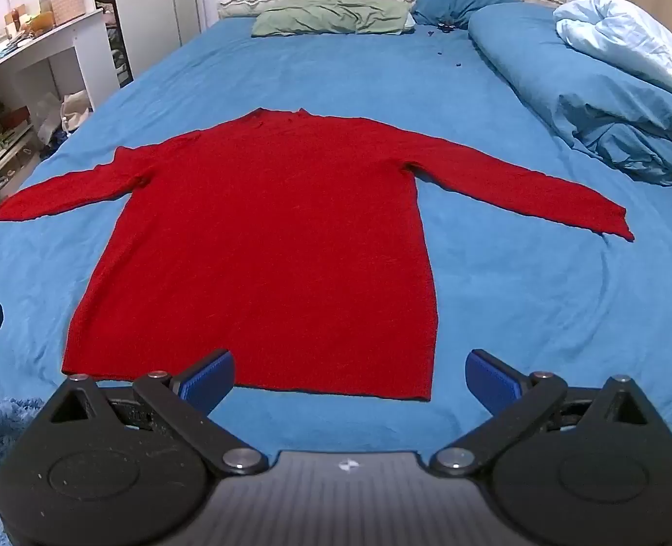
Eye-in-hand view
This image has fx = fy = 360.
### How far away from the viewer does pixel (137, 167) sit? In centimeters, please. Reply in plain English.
Pixel (137, 167) sits 57.6 cm from the camera.

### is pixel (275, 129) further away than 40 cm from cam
Yep.

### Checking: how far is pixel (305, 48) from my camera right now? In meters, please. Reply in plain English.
The estimated depth of pixel (305, 48) from the camera is 1.071 m.

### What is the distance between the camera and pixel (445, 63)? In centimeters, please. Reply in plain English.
In camera coordinates, pixel (445, 63) has a depth of 96.7 cm.

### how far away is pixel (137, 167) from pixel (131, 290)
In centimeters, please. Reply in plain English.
distance from pixel (131, 290) to pixel (137, 167) is roughly 30.9 cm

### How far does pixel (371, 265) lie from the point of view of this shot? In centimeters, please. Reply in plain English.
In camera coordinates, pixel (371, 265) has a depth of 41.5 cm.

